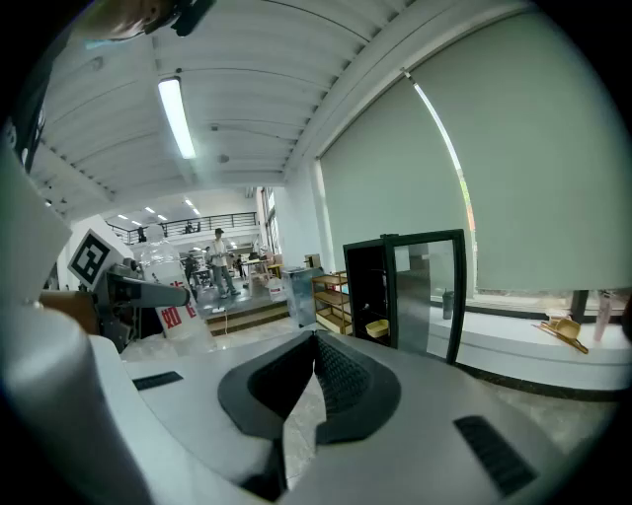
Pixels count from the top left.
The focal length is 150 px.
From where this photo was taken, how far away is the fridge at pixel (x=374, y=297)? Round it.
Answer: 103 cm.
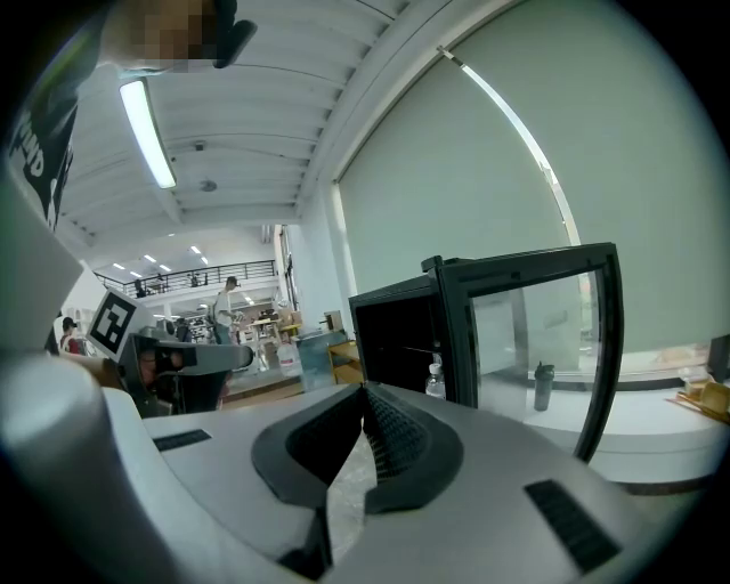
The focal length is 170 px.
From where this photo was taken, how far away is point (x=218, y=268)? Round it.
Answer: 454 cm.
